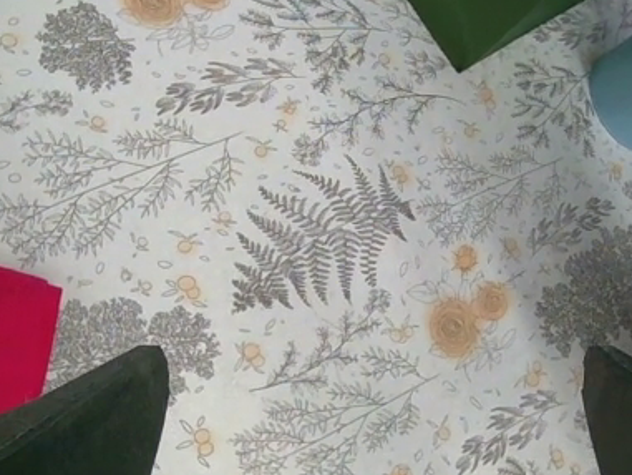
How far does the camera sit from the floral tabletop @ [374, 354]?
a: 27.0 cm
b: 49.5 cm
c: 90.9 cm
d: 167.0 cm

b

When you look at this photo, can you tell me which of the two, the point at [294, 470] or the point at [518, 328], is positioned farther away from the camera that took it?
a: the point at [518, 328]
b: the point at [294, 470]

a

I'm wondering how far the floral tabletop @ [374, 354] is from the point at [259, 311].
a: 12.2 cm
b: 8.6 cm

b

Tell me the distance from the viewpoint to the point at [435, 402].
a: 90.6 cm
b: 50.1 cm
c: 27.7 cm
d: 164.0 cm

b

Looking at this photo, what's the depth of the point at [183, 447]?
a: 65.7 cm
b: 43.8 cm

b

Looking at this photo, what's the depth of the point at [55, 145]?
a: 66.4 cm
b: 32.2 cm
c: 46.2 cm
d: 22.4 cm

c

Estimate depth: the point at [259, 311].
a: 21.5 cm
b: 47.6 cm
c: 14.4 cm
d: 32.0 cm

b

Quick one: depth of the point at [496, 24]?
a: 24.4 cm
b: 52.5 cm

b

